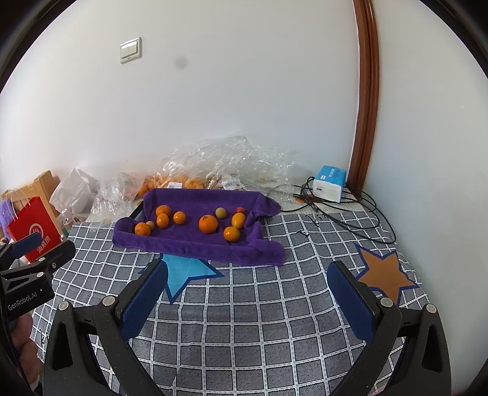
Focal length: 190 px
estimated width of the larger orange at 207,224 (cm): 4.3
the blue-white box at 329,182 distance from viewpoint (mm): 502
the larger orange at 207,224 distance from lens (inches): 15.7
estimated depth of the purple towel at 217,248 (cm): 34.1
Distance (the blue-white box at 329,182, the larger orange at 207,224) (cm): 35.5
